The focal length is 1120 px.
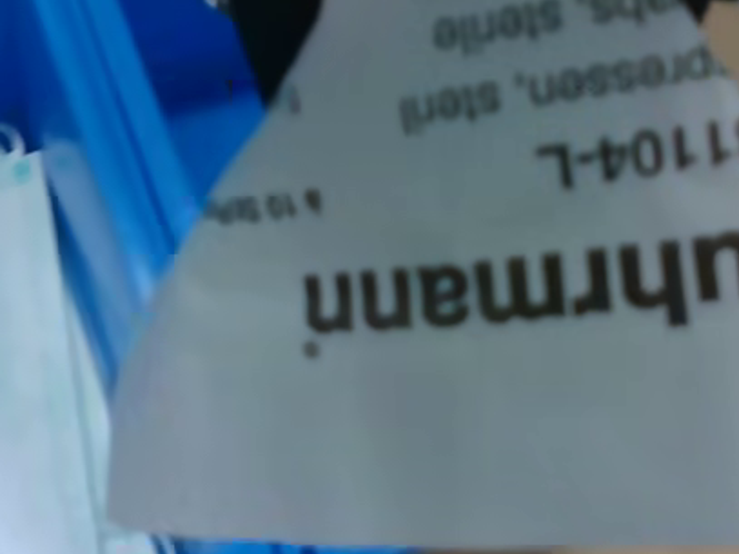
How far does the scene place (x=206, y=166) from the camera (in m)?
0.451

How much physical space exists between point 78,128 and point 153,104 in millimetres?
22

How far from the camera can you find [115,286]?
342mm

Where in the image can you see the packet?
[552,304]

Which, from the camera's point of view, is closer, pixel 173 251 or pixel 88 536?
pixel 173 251

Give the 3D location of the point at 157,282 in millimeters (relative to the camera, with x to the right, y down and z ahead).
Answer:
(-57, 1, 305)

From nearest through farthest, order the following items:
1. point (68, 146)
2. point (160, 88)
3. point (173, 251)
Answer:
point (173, 251) < point (68, 146) < point (160, 88)

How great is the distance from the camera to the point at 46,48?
0.346m

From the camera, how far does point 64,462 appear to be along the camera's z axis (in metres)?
0.383

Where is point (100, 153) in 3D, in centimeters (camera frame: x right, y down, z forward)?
(-7.6, -3.5, 32.4)

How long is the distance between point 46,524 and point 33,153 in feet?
0.451

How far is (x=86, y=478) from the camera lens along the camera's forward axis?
1.254ft

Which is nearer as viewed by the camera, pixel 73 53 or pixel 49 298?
pixel 73 53

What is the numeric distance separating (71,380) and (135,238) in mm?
104

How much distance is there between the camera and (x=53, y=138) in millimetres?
385

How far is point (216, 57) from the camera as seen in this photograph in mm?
454

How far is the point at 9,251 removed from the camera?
1.341ft

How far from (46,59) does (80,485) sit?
14.0cm
